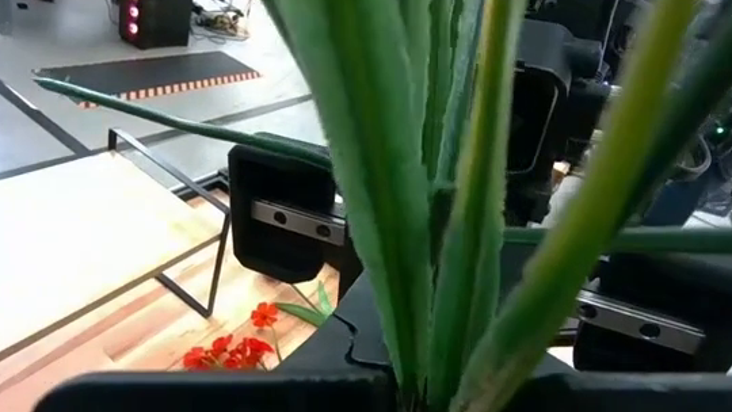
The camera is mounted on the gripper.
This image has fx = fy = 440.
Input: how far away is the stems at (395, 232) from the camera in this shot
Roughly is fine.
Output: 0.07 meters
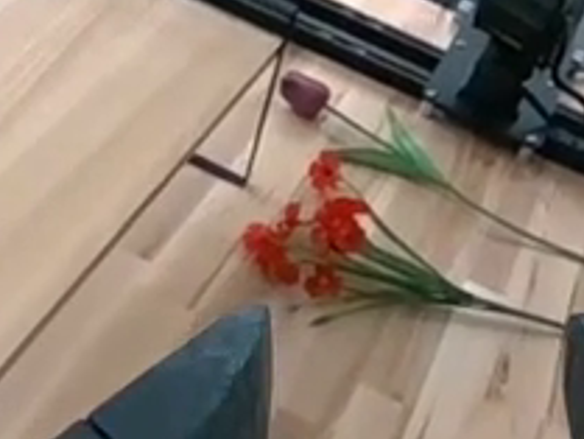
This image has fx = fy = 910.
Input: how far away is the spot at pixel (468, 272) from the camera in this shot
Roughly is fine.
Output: 0.75 meters
